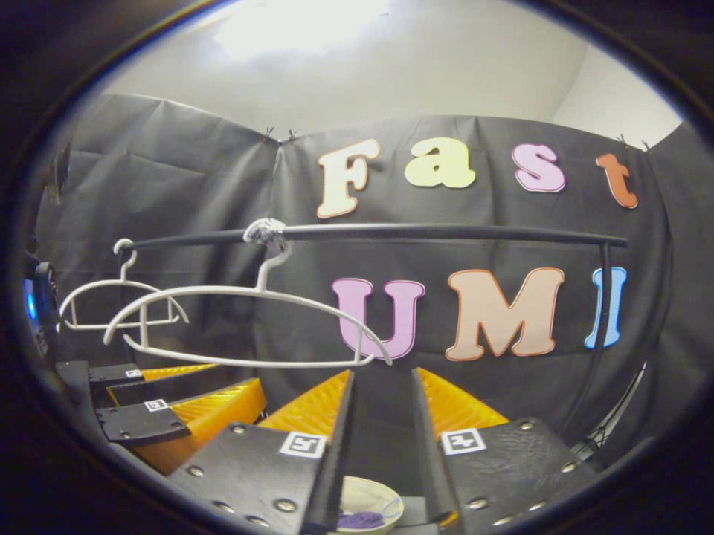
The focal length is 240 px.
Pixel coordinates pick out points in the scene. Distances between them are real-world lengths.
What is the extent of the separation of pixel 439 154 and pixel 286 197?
2.070 ft

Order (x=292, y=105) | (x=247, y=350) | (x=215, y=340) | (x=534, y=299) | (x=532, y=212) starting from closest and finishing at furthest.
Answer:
(x=534, y=299) < (x=532, y=212) < (x=215, y=340) < (x=247, y=350) < (x=292, y=105)

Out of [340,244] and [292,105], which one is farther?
[292,105]

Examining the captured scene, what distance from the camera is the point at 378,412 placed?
2.075 ft

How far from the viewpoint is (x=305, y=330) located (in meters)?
0.77

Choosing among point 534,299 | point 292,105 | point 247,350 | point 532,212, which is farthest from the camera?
point 292,105

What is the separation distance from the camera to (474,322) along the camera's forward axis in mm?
571

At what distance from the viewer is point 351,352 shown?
720 mm

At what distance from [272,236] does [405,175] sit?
645 millimetres

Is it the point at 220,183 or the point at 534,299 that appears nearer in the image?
the point at 534,299

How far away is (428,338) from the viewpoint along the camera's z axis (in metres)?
0.63

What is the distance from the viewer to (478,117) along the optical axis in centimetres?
69.7

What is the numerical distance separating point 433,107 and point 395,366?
4.019 ft

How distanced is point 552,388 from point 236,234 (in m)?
0.89

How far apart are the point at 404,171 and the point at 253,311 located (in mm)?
801

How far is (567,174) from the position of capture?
1.706ft

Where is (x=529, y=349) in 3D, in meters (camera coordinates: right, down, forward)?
(0.485, 0.266, 0.502)

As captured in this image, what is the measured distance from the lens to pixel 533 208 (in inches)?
22.31

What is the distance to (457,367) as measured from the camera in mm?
580

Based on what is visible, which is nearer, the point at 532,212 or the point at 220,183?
the point at 532,212

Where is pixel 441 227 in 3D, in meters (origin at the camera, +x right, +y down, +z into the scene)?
(0.089, -0.048, 0.236)

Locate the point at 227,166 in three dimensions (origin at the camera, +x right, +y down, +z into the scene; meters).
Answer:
(-0.517, -0.443, 0.746)

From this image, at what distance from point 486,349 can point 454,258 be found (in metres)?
0.31
